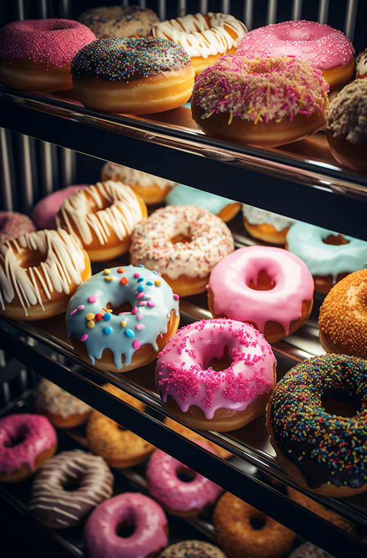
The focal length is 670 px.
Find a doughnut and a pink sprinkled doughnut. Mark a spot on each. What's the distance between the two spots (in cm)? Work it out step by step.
Doughnut: at (260, 100), depth ≈ 43.5 cm
Pink sprinkled doughnut: at (216, 374), depth ≈ 49.9 cm
Offset across the image ≈ 18.9 cm
Depth offset = 49.9 − 43.5 = 6.4 cm
Straight-line distance = √(offset across the image² + depth offset²) = √(18.9² + 6.4²) = 20.0 cm
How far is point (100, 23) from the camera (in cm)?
64.5
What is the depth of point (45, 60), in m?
0.532
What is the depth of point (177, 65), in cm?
49.4
